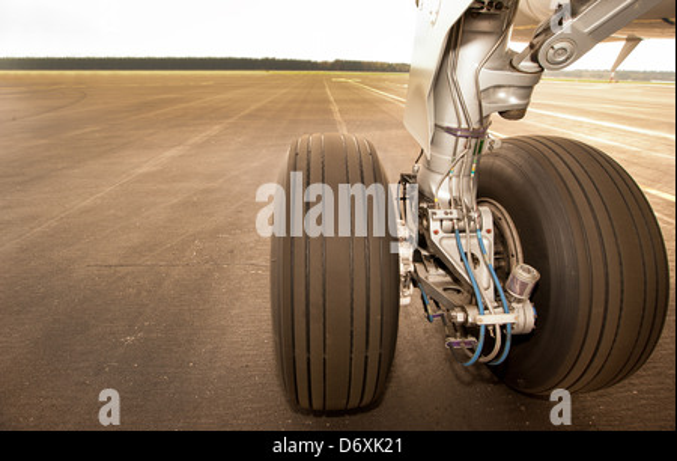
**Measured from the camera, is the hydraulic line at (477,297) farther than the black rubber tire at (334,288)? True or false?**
true

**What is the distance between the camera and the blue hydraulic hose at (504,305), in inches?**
65.9 inches

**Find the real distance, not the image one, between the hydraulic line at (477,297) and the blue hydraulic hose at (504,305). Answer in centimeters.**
10.7 centimeters

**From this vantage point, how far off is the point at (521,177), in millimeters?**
1859 millimeters

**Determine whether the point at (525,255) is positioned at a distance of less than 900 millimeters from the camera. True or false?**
false

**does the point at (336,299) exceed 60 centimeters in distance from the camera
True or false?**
true

